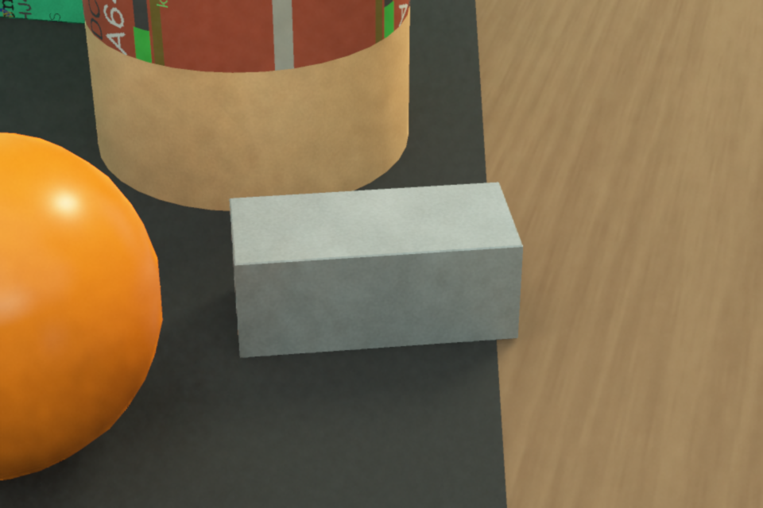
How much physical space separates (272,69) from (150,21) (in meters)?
0.03

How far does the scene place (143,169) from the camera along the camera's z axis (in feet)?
1.34

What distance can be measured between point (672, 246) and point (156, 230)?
0.13 metres

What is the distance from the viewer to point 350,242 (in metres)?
0.34

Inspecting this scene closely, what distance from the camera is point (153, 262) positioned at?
0.31m

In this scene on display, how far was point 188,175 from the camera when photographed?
0.40m

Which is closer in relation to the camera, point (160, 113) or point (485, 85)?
point (160, 113)

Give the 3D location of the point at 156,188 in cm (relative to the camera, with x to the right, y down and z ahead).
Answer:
(-5.9, -1.7, 41.0)

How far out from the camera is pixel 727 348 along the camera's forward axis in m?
0.35

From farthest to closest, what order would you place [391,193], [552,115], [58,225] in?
1. [552,115]
2. [391,193]
3. [58,225]

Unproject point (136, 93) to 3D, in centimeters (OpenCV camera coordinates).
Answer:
(-6.3, -4.1, 39.8)

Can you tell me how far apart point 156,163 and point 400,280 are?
3.64 inches

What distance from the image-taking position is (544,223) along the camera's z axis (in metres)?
0.40

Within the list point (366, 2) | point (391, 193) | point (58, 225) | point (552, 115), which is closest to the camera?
point (58, 225)

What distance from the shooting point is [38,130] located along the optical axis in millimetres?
444

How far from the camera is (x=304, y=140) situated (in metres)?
0.40

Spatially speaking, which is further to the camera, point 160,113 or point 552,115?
point 552,115

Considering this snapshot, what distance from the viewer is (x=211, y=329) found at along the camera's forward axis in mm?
360

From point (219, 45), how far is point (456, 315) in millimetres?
91

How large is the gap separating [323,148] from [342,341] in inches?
2.74

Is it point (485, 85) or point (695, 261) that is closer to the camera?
point (695, 261)

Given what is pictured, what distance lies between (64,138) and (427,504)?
184 mm

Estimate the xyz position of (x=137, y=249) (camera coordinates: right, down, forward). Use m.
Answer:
(-0.047, -0.001, 0.301)
